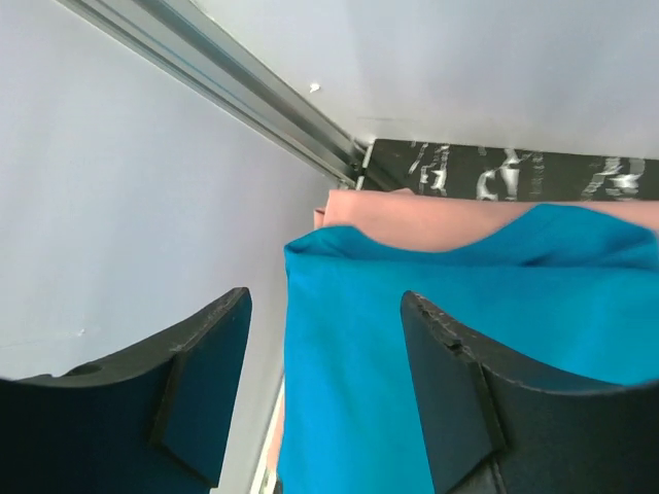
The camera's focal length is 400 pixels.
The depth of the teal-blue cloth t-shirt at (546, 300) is 22.4 cm.
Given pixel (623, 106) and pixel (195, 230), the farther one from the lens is pixel (195, 230).
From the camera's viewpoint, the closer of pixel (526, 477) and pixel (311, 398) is pixel (526, 477).
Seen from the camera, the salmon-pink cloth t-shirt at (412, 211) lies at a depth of 28.5 cm.
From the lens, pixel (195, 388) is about 9.3 cm away.
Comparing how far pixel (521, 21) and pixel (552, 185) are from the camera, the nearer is pixel (521, 21).
